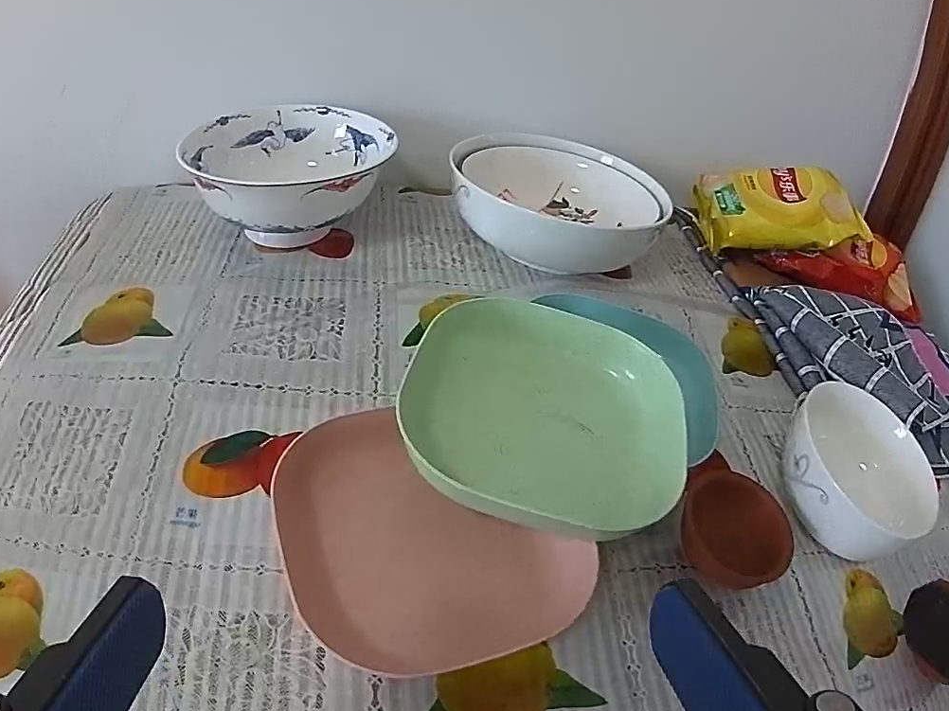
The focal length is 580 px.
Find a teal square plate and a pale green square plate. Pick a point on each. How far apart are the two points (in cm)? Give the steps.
Teal square plate: at (679, 351), depth ≈ 37.5 cm
Pale green square plate: at (542, 417), depth ≈ 30.5 cm
Gap in the image plane ≈ 12.7 cm
Depth gap = 37.5 - 30.5 = 7.0 cm
Distance = sqrt(gap in the image plane^2 + depth gap^2) = sqrt(12.7^2 + 7.0^2) = 14.5 cm
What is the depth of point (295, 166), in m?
0.501
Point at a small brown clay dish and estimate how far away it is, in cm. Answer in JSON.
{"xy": [736, 526], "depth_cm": 28.4}
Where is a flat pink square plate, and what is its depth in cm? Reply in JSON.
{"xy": [433, 564], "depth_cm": 27.4}
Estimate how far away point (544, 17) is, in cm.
45.0
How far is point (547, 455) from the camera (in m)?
0.289
